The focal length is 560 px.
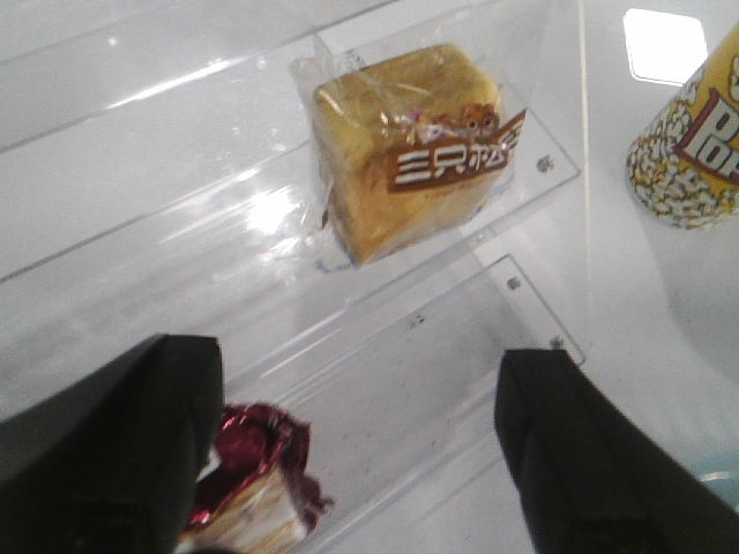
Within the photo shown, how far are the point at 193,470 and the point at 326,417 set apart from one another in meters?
0.252

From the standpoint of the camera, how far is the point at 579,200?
42.6 cm

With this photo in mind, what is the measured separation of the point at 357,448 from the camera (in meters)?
0.334

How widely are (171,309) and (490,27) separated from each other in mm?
345

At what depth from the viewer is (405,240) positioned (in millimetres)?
247

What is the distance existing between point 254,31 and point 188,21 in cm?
4.9

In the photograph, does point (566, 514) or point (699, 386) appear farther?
point (699, 386)

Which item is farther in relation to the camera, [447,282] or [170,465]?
[447,282]

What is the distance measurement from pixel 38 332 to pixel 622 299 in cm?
37.6

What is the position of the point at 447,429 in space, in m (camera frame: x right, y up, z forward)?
(0.047, -0.109, 0.346)

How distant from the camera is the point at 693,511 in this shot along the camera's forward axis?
69 millimetres

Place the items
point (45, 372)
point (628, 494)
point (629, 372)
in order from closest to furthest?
point (628, 494) < point (45, 372) < point (629, 372)

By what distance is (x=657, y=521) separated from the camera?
68 mm

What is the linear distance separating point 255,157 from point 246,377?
15.4 cm

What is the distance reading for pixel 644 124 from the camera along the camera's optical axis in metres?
0.463

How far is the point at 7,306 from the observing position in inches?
13.22

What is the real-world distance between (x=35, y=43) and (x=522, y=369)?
0.439m

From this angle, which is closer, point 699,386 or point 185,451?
point 185,451

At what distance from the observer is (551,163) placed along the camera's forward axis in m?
0.437

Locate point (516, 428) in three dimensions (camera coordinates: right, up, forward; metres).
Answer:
(0.025, -0.030, 0.097)

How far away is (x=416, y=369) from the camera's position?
1.174 ft

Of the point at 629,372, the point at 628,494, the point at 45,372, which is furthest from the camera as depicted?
the point at 629,372

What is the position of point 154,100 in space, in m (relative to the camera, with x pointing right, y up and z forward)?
(-0.154, 0.107, 0.405)
